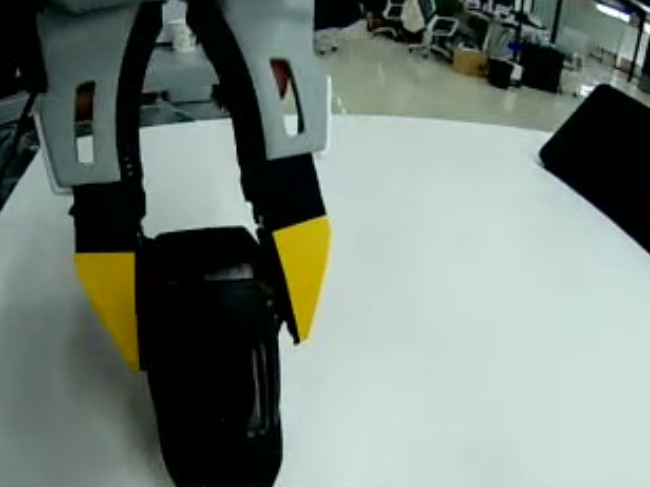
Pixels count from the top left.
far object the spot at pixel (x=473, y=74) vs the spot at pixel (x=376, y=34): The spot at pixel (x=376, y=34)
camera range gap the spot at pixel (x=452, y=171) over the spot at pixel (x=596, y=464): 24 cm
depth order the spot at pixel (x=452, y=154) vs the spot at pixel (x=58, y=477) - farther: The spot at pixel (x=452, y=154)
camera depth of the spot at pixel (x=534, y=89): 435 cm
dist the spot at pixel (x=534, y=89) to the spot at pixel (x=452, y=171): 481 cm
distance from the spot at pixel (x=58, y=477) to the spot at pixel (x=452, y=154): 44 cm
